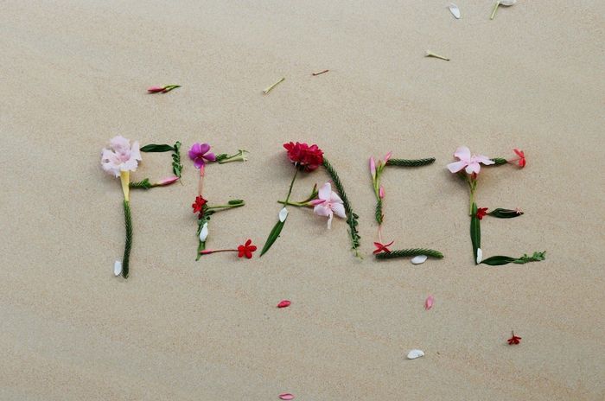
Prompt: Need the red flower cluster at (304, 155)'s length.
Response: 0.07 meters or so.

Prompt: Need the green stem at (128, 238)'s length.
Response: Around 0.12 meters long.

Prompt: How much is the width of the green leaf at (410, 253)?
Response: roughly 0.01 meters

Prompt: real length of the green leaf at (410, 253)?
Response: Somewhere around 0.10 meters.

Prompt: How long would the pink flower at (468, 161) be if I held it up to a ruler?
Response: My estimate is 0.07 meters.

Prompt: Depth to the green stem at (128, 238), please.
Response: Its depth is about 1.78 meters.

